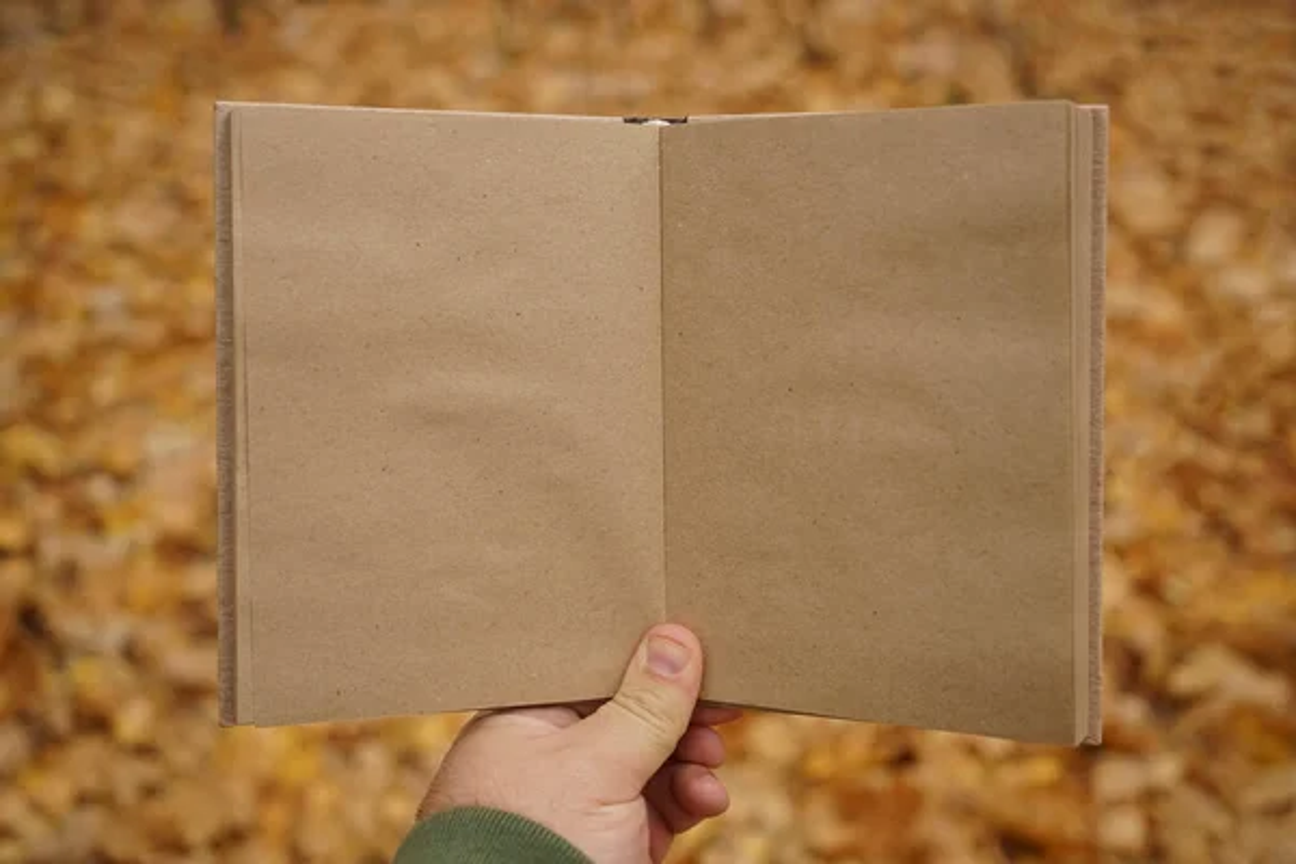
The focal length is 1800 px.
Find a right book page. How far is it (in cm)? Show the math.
Position in the image: (882, 413)
Endpoints: (860, 115), (908, 724)
Span in pixels = sqrt((908 - 860)**2 + (724 - 115)**2) = 611 px
True span ~ 19.4 cm
Depth = focal length * true span / span in pixels = 1800 * 19.4 / 611 = 57.2 cm
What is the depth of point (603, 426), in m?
0.597
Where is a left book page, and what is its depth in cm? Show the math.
Position in the image: (433, 407)
Endpoints: (424, 709), (441, 113)
Span in pixels = sqrt((441 - 424)**2 + (709 - 113)**2) = 596 px
True span ~ 19.3 cm
Depth = focal length * true span / span in pixels = 1800 * 19.3 / 596 = 58.3 cm
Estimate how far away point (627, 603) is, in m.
0.602
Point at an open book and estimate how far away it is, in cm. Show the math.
Position in the image: (664, 413)
Endpoints: (223, 400), (1098, 420)
Span in pixels = sqrt((1098 - 223)**2 + (420 - 400)**2) = 875 px
True span ~ 28.1 cm
Depth = focal length * true span / span in pixels = 1800 * 28.1 / 875 = 57.8 cm
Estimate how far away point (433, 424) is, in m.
0.583
